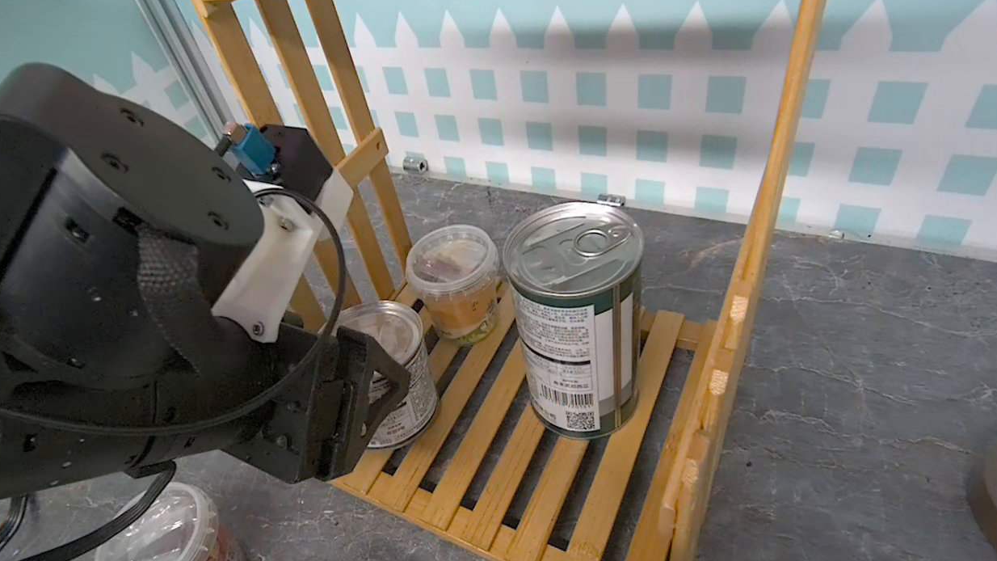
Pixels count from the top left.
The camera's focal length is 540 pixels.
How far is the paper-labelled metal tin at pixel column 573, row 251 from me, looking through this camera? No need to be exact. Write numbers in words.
Thirty centimetres.
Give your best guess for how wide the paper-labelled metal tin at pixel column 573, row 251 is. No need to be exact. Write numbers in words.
Seven centimetres.
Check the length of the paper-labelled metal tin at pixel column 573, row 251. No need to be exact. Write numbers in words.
Fourteen centimetres.
